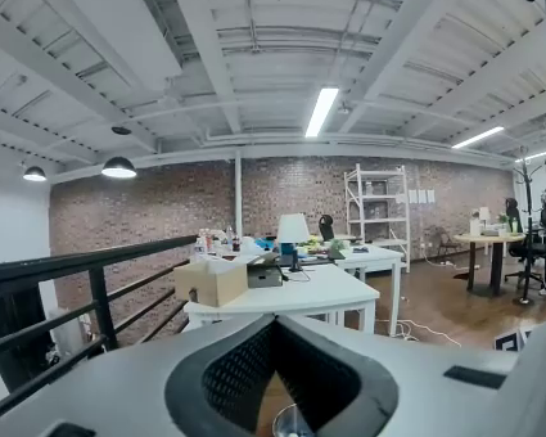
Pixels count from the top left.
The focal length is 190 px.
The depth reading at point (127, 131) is 2.23 m.
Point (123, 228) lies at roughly 3.56 m from the camera.
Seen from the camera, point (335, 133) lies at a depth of 3.27 m.
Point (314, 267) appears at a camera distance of 1.23 m.
